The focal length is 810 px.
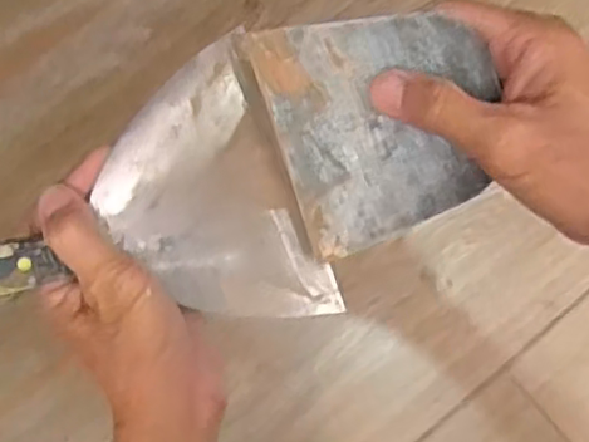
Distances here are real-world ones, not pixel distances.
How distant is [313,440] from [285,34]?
32.4cm

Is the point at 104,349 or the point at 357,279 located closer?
the point at 104,349

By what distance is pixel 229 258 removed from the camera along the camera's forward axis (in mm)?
387

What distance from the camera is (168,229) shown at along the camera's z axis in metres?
0.383

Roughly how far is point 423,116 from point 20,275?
19.2 cm

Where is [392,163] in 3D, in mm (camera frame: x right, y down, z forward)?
(43, -25, 361)

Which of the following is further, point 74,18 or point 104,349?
point 74,18

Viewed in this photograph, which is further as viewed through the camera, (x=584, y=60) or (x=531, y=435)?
(x=531, y=435)

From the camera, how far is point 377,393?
0.583 m

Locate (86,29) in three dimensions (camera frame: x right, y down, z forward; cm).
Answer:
(-16.3, -15.0, 62.0)

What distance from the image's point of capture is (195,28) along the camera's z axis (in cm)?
62.7

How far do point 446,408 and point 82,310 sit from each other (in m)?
0.313

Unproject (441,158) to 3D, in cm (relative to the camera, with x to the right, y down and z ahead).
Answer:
(6.4, -2.7, 35.5)

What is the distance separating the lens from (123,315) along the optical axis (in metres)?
0.350

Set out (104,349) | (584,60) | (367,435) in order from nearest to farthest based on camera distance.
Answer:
(584,60) → (104,349) → (367,435)

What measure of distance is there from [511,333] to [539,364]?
0.094 ft

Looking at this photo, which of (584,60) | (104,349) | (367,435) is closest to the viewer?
(584,60)

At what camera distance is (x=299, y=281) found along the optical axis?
0.391 meters

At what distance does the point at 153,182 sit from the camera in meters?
0.382

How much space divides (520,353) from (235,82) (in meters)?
0.319

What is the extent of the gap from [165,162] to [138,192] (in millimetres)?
19

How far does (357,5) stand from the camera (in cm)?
64.2

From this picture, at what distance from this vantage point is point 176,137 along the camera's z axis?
384mm
